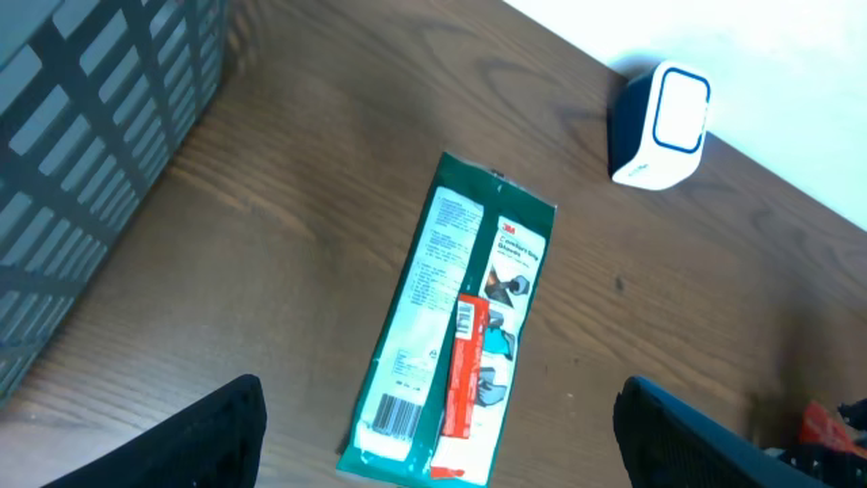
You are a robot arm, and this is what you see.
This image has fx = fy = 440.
To align with the gripper, the green pack must be shifted in the image frame to the left.
With respect to the white barcode label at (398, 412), the fingertips show up on the right side of the frame.
Relative to the red packet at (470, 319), the gripper is on the left.
Toward the white barcode label, the green pack must move in the image in this vertical direction: down.
